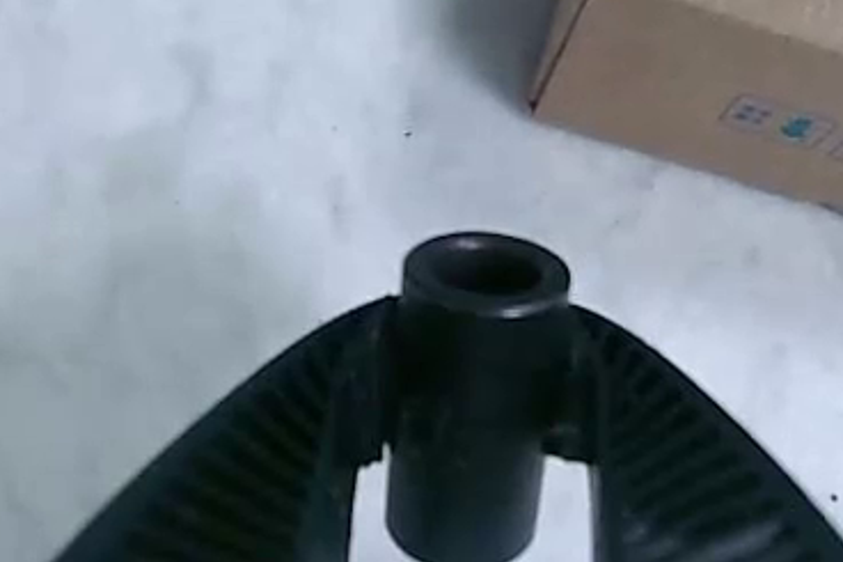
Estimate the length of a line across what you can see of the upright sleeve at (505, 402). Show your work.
Real size: about 2.2 cm
Endpoints: (393, 399), (572, 404)
Size in pixels = sqrt((572 - 393)^2 + (404 - 399)^2) = 179 px
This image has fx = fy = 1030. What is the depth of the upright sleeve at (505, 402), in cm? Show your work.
Distance = focal length * real size / size in pixels = 1030 * 2.2 / 179 = 12.7 cm
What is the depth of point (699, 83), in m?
0.185
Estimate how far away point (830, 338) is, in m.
0.206
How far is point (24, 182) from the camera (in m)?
0.185
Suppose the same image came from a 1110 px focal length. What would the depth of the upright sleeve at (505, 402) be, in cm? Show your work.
Distance = focal length * real size / size in pixels = 1110 * 2.2 / 179 = 13.6 cm
